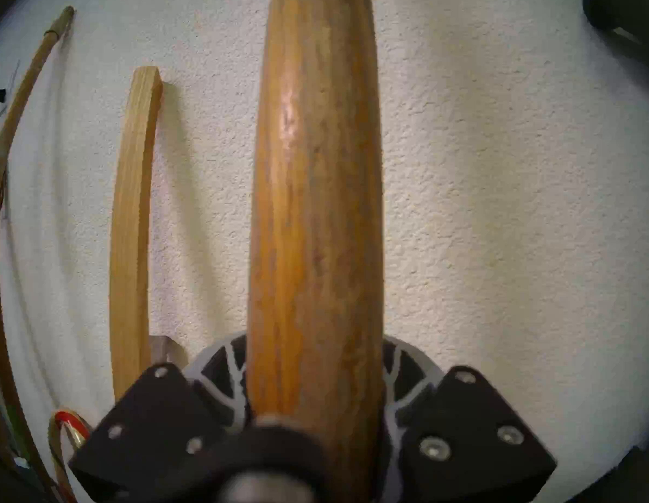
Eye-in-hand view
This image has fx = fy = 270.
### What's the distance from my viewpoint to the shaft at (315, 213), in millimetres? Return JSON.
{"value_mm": 62}

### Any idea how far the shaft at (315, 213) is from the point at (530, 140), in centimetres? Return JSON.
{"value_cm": 15.9}

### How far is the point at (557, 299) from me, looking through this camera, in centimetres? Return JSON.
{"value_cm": 14.3}

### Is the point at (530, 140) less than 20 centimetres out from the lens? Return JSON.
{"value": true}

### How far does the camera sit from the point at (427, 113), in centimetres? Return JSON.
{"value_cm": 15.5}

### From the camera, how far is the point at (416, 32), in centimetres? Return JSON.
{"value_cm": 15.1}

